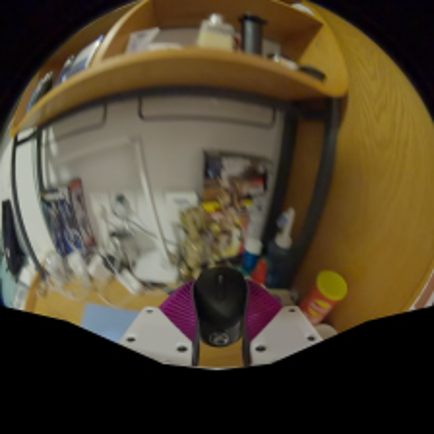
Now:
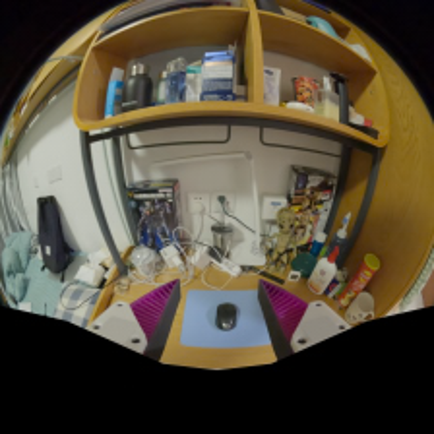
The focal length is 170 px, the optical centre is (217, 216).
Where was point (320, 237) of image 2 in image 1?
[253, 246]
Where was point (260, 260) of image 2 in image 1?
[170, 276]
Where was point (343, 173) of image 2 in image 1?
[286, 157]
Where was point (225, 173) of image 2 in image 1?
[122, 166]
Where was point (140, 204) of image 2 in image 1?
[48, 205]
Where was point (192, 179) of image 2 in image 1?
[92, 176]
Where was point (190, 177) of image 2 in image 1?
[90, 174]
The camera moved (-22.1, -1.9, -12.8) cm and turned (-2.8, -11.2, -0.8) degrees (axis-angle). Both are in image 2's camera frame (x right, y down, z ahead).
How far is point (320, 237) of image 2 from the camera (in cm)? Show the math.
In image 1: (253, 246)
Lens distortion: too large to triangulate
Depth by eye ≈ 58.7 cm
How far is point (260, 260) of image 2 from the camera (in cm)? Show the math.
In image 1: (170, 276)
Lens distortion: too large to triangulate
Depth by eye ≈ 64.0 cm
